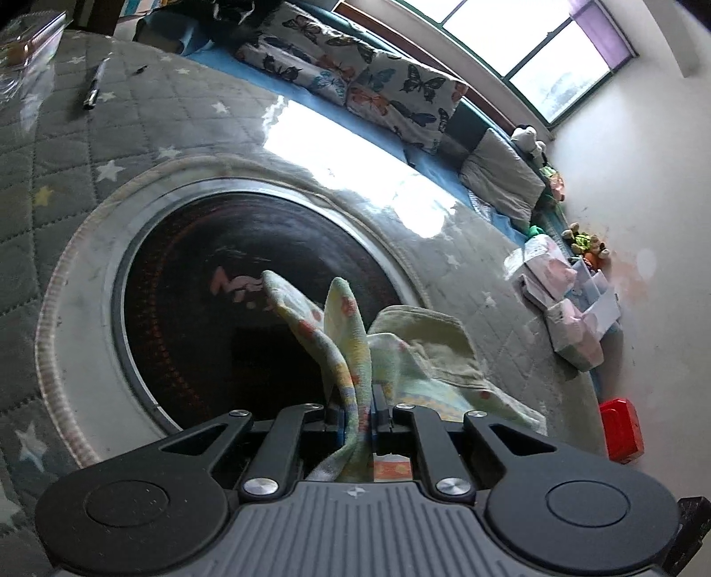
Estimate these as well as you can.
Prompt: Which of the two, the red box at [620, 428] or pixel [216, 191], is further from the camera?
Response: red box at [620, 428]

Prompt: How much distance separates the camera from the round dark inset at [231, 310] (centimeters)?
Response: 20.2

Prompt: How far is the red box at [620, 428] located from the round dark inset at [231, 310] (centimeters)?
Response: 157.2

